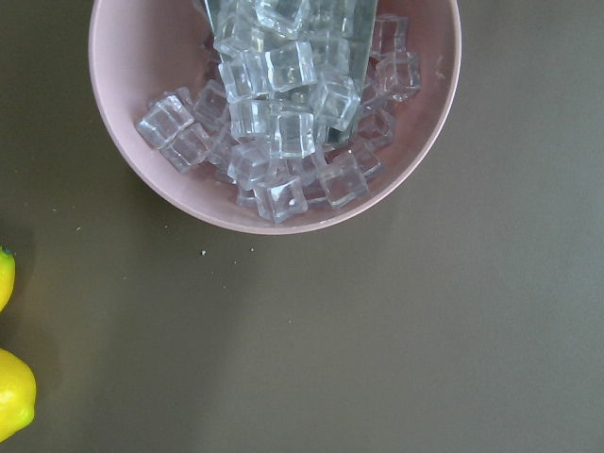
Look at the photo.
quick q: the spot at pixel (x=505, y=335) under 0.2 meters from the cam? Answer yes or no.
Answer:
no
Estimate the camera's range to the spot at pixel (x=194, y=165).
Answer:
0.286 meters
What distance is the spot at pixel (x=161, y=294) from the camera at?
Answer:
0.340 meters
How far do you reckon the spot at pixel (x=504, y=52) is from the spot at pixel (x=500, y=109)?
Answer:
0.042 meters
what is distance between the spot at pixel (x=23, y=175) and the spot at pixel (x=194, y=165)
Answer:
0.157 meters
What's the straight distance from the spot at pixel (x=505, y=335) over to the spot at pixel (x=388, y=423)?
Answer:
0.112 meters
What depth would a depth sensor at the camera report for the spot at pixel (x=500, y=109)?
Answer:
0.327 meters
